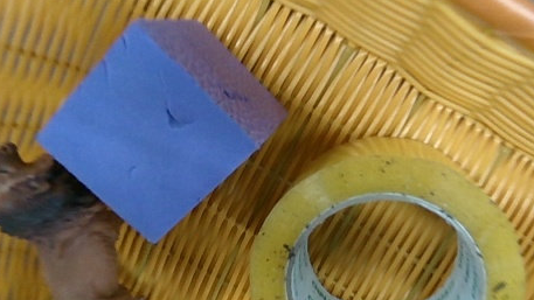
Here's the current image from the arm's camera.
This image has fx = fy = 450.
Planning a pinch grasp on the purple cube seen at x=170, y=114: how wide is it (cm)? 8.1 cm
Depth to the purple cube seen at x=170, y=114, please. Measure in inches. 6.2 in
